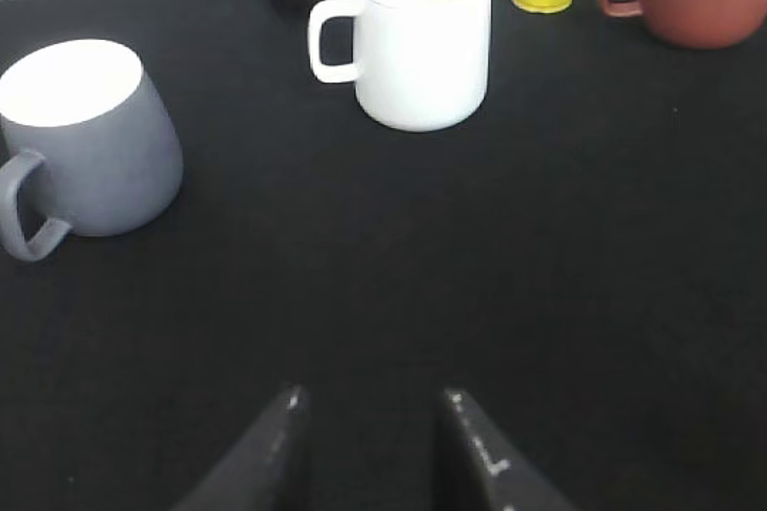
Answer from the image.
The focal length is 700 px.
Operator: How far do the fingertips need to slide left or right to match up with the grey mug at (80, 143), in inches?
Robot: 5.6 in left
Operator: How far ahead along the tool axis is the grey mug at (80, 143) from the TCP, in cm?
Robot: Around 24.9 cm
